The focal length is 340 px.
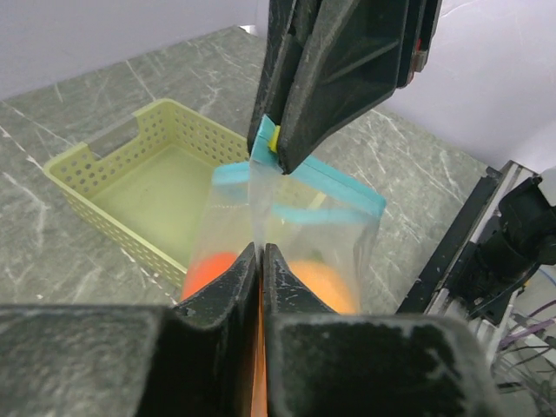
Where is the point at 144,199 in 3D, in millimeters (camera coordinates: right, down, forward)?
(-190, -17, 487)

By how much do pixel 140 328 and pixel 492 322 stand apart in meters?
0.523

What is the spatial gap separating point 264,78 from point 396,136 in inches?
24.01

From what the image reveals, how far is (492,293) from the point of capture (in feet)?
1.516

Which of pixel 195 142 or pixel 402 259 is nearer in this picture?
pixel 402 259

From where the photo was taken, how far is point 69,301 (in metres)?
0.386

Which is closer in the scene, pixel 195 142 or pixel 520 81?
pixel 195 142

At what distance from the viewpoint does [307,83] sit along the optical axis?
4.75 inches

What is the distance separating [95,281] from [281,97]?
0.372m

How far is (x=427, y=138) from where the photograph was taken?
697mm

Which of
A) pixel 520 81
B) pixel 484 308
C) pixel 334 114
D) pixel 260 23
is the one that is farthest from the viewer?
pixel 260 23

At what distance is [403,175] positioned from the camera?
61.0 cm

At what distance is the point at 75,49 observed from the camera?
623 mm

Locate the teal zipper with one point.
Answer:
(334, 181)

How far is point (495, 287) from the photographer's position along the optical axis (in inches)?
18.46

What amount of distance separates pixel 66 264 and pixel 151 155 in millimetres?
209

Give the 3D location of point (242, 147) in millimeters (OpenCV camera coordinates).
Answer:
(-49, -92, 490)

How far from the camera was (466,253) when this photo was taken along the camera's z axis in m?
0.515
